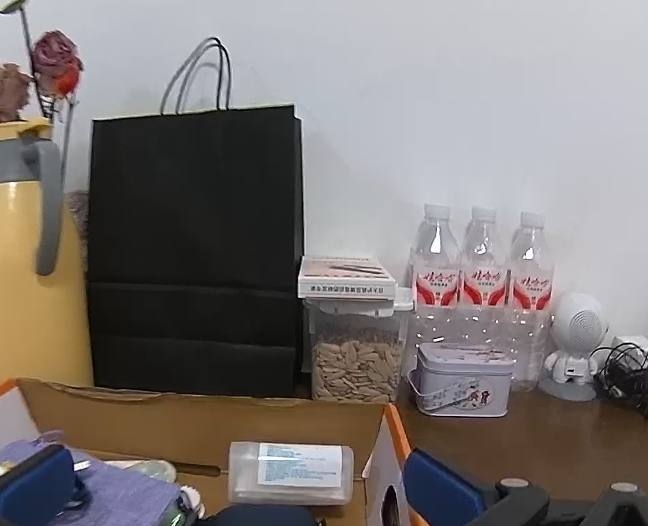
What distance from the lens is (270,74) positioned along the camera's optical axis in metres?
0.637

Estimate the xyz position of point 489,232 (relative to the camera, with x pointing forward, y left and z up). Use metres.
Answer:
(0.628, -0.212, 0.042)

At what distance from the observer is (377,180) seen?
0.648 metres

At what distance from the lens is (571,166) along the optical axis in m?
0.630

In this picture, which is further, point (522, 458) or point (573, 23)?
point (573, 23)

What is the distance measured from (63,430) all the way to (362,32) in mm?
585

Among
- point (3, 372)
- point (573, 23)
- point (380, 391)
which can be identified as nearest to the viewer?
point (3, 372)

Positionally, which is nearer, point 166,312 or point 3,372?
point 3,372

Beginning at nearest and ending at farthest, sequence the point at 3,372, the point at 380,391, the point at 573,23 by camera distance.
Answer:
the point at 3,372, the point at 380,391, the point at 573,23

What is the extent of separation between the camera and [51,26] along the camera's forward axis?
25.05 inches

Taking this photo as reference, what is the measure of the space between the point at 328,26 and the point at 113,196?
13.94 inches

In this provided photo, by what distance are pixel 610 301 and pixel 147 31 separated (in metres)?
0.749

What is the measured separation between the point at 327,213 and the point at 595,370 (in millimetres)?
422

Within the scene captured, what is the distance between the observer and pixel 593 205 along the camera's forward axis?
2.081 feet

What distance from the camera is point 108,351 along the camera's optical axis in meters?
0.571

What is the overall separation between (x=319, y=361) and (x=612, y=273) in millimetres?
443

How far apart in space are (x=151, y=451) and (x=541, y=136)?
0.602 meters

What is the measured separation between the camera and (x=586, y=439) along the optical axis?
1.563ft

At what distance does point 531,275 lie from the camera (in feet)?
1.967

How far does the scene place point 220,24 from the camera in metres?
0.630

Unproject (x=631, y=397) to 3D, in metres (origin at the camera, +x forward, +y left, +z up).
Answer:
(0.568, -0.416, -0.158)

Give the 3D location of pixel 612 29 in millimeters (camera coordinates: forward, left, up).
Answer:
(600, -431, 350)

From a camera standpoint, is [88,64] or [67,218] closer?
[67,218]
